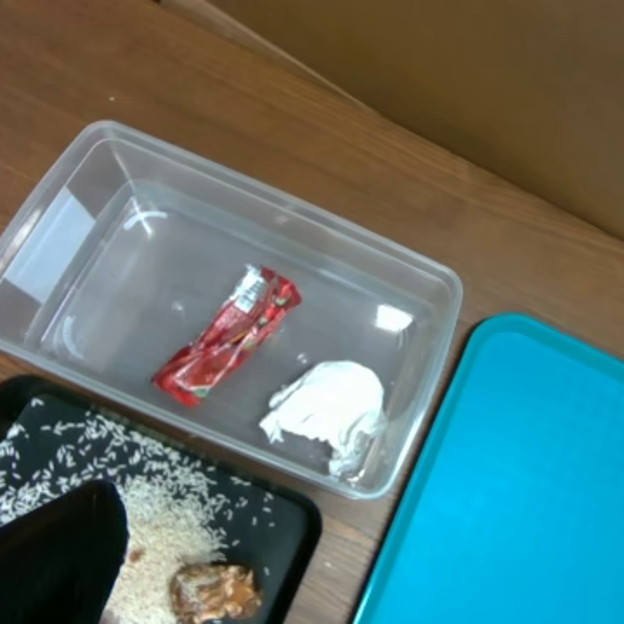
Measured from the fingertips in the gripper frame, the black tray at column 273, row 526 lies 101 millimeters left, 288 millimeters down and 266 millimeters forward.
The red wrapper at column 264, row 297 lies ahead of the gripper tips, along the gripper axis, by 365 millimeters.
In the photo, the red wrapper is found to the left of the gripper.
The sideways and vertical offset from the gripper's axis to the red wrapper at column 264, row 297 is 112 millimeters left and 126 millimeters down.
